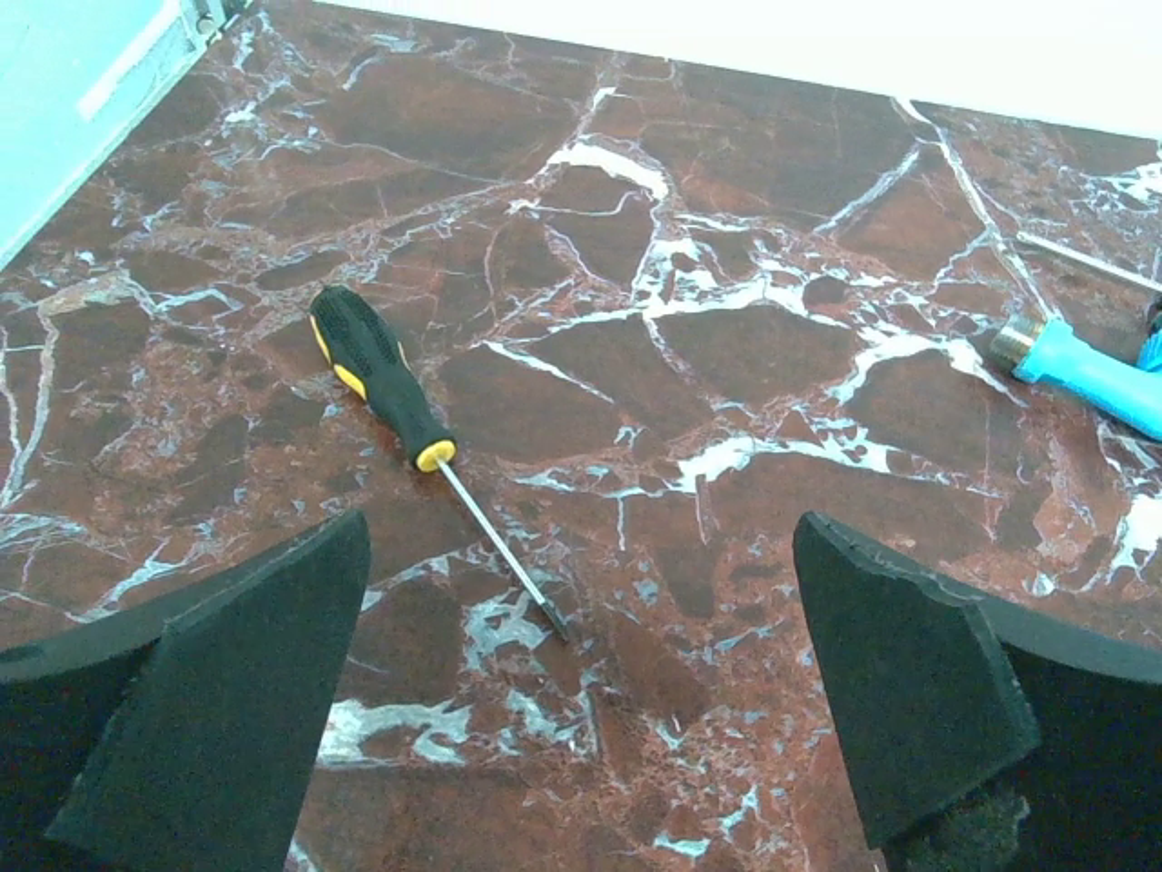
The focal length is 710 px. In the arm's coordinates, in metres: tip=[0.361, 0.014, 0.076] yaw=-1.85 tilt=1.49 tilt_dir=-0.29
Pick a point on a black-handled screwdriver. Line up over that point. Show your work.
Black-handled screwdriver: at (360, 346)
Going straight down, the gripper lands at: (539, 651)
Gap right in the image ≈ -0.067 m
Gap up in the image ≈ 0.099 m
Image right, in the arm's axes = (cos(yaw), sin(yaw)) = (cos(-1.85), sin(-1.85)) = (-0.276, -0.961)
Image up, in the arm's axes = (-sin(yaw), cos(yaw)) = (0.961, -0.276)
Move = gap right * image right + gap up * image up = -0.067 * (-0.276, -0.961) + 0.099 * (0.961, -0.276) = (0.114, 0.037) m
Target = tip + move = (0.361, 0.014) + (0.114, 0.037) = (0.475, 0.051) m
Distance to move = sqrt(0.114^2 + 0.037^2) = 0.120 m
Lined up before the move (within 0.02 m)? 0.120 >= 0.02, so no
